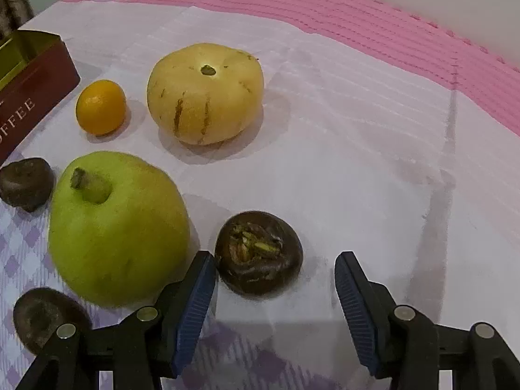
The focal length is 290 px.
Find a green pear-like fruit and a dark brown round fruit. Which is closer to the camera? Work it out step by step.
Green pear-like fruit: pixel (119, 235), depth ≈ 8.0 cm
Dark brown round fruit: pixel (259, 250), depth ≈ 11.5 cm
Comparison: 8.0 < 11.5
Answer: green pear-like fruit
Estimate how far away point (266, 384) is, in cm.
10.3
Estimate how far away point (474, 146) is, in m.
0.178
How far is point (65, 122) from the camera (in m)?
0.181
